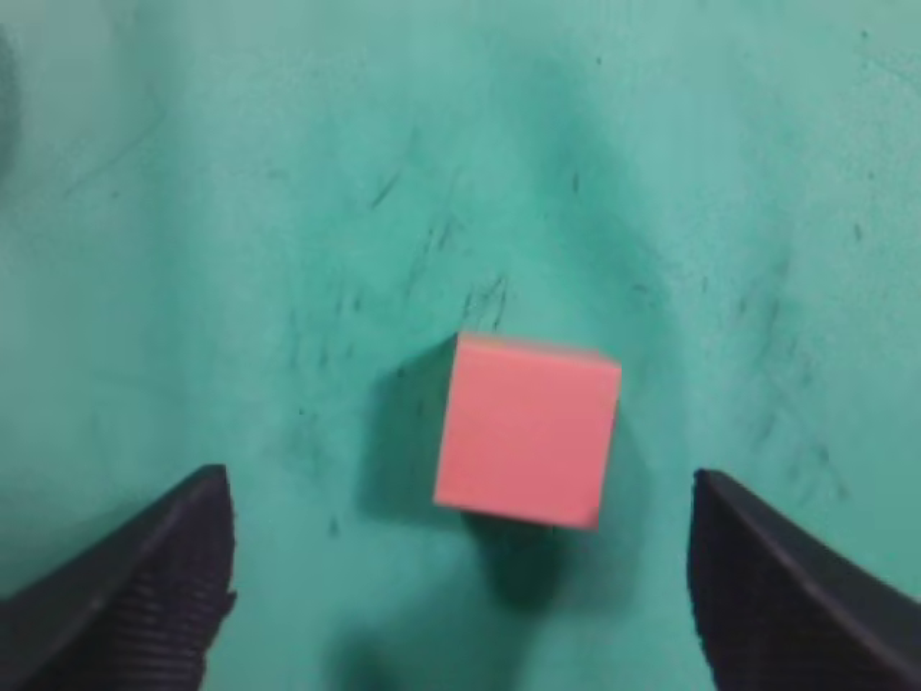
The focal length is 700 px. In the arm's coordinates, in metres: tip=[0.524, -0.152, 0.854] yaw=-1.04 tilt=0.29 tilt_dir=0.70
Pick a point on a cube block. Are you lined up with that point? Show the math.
Cube block: at (528, 431)
Where the gripper would land: (458, 447)
Offset right in the picture ≈ 0.013 m
Offset up in the picture ≈ 0.003 m
Picture right, in the arm's axes = (cos(yaw), sin(yaw)) = (cos(-1.04), sin(-1.04)) = (0.506, -0.862)
Picture up, in the arm's axes = (-sin(yaw), cos(yaw)) = (0.862, 0.506)
Move = offset right · picture right + offset up · picture up = 0.013 · (0.506, -0.862) + 0.003 · (0.862, 0.506) = (0.009, -0.010) m
Target = tip + move = (0.524, -0.152) + (0.009, -0.010) = (0.533, -0.162) m
Length of the move = √(0.009² + (-0.010)²) = 0.013 m
Lined up (within 0.02 m)? 0.013 < 0.02, so yes
